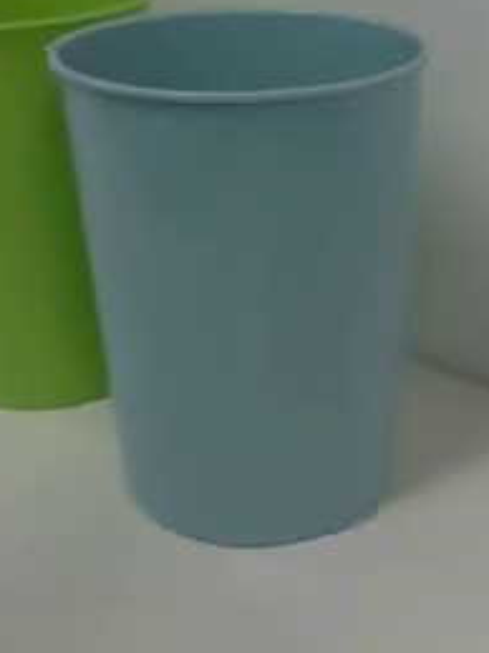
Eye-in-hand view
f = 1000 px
point (x=253, y=387) to point (x=444, y=134) straight line (centimeters) = 20.7
Euclidean distance point (x=293, y=510) to point (x=127, y=354) (centimeters) = 10.8
farther from lens, point (x=444, y=134) or point (x=318, y=238) = point (x=444, y=134)
point (x=253, y=387) range from camera (centimeters) = 43.8
point (x=240, y=434) observed depth (centimeters) = 45.0
